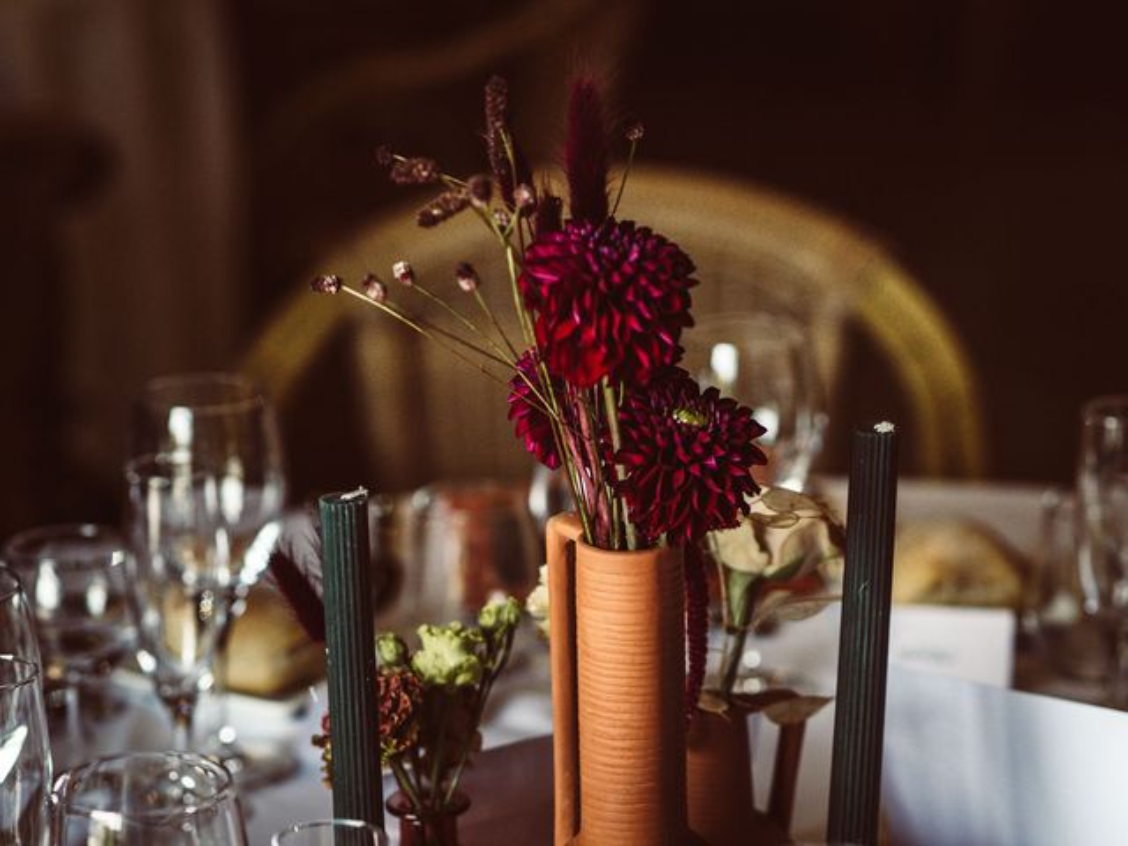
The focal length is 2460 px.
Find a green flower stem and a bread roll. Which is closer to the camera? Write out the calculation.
Green flower stem: at (482, 707), depth: about 113.6 cm
Bread roll: at (956, 566), depth: about 155.9 cm
Comparison: 113.6 < 155.9
Closer to the camera: green flower stem
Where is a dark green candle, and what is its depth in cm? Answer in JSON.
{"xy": [353, 654], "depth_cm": 106.2}
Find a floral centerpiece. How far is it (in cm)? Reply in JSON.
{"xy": [586, 342], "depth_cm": 99.6}
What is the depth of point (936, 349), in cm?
218.4
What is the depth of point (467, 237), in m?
2.257
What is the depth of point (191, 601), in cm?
137.1
